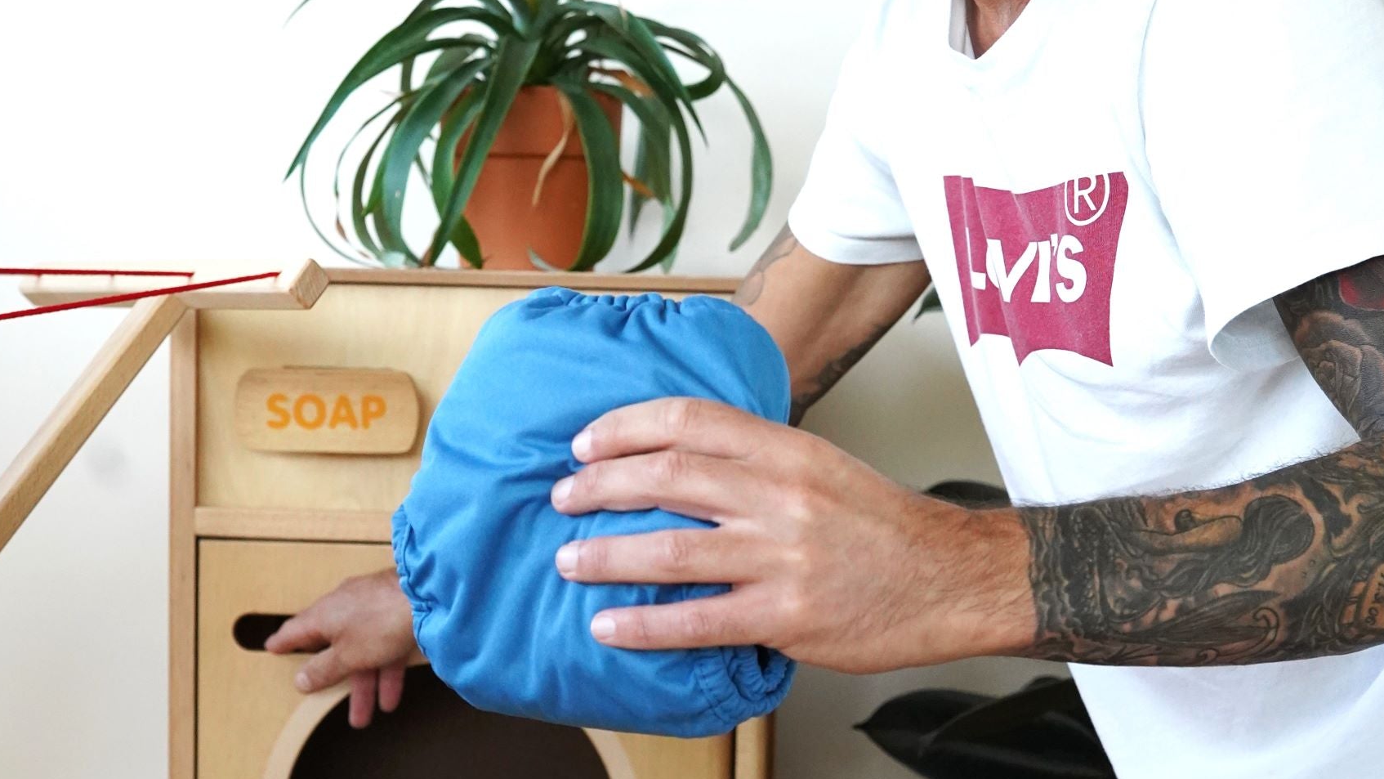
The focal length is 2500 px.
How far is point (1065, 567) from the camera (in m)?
1.024
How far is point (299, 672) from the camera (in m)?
1.523
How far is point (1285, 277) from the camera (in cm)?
101.3
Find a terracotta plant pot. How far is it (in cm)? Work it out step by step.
Pixel: (520, 177)
Opposite edges: (511, 269), (558, 92)
Apparent size = sqrt((558 - 511)**2 + (269 - 92)**2) = 183 px
Physical size ~ 11.3 cm
Distance = focal length * physical size / apparent size = 2500 * 11.3 / 183 = 154.4 cm
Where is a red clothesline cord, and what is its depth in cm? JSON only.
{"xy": [110, 300], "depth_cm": 135.3}
